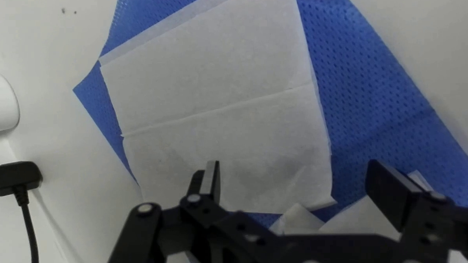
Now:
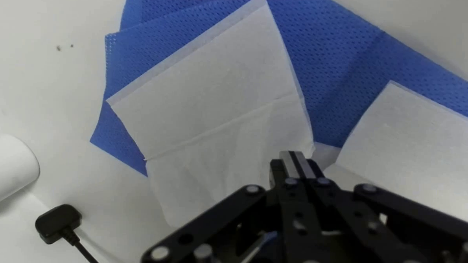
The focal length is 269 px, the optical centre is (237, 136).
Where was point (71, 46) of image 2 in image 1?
[75, 12]
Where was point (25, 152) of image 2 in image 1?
[10, 99]
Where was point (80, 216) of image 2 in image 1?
[41, 178]
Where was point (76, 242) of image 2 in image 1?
[24, 204]
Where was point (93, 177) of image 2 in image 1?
[62, 147]
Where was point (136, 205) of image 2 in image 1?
[92, 189]
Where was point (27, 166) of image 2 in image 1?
[7, 113]
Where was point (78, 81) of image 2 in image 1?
[73, 48]
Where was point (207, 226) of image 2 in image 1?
on the gripper
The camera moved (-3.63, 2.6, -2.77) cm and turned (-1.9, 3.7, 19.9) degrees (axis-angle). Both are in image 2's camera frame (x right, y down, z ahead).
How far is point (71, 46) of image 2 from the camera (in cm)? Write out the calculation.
In image 1: (75, 12)
Lens distortion: small
With the camera's turn undone = (75, 12) rotated by (1.9, -3.7, -19.9) degrees = (11, 65)
Disparity in x = 11 − 71 = -60 px
Pixels from centre = 11 − 237 = -226 px
Depth = (focal length × move right − pixels from centre × move ahead) / disparity = (269 × (-3.63) − (-226) × (-2.77)) / (-60) = (-976.47 − 626.02) / (-60) = -1602.49 / (-60) = 26.7 cm
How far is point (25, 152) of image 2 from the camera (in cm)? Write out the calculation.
In image 1: (10, 99)
Lens distortion: small
With the camera's turn undone = (10, 99) rotated by (1.9, -3.7, -19.9) degrees = (-22, 175)
Disparity in x = -22 − 25 = -47 px
Pixels from centre = -22 − 237 = -259 px
Depth = (focal length × move right − pixels from centre × move ahead) / disparity = (269 × (-3.63) − (-259) × (-2.77)) / (-47) = (-976.47 − 717.43) / (-47) = -1693.9 / (-47) = 36.0 cm
